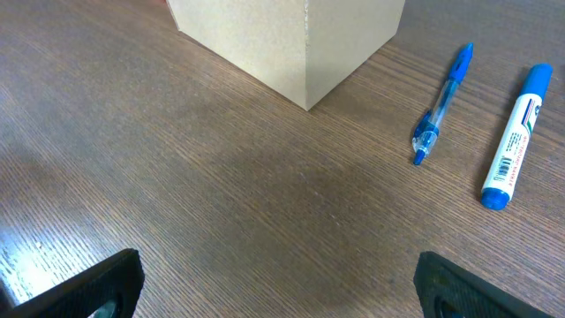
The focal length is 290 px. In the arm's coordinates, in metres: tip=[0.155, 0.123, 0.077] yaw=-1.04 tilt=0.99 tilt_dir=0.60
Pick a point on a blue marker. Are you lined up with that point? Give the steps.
Blue marker: at (499, 185)
Going straight down, the gripper lands at: (294, 295)
Error right in the picture ≈ 0.130 m
Error up in the picture ≈ 0.060 m
Picture right, in the arm's axes = (cos(yaw), sin(yaw)) = (cos(-1.04), sin(-1.04)) = (0.506, -0.862)
Picture up, in the arm's axes = (-sin(yaw), cos(yaw)) = (0.862, 0.506)
Move = error right * picture right + error up * picture up = 0.130 * (0.506, -0.862) + 0.060 * (0.862, 0.506) = (0.117, -0.082) m
Goal = tip + move = (0.155, 0.123) + (0.117, -0.082) = (0.272, 0.041) m
Distance to move = sqrt(0.117^2 + (-0.082)^2) = 0.143 m
Lined up (within 0.02 m)? 0.143 >= 0.02, so no
